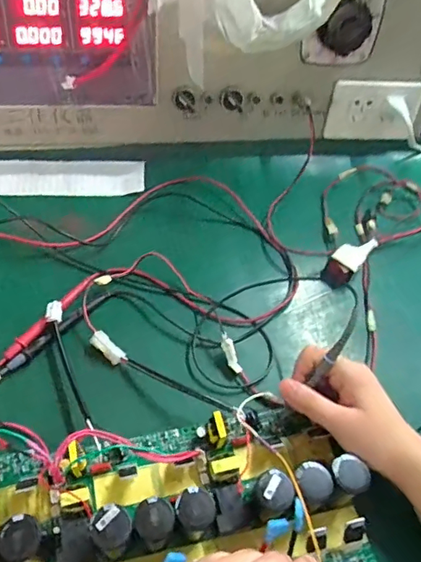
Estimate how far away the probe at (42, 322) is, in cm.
49.5
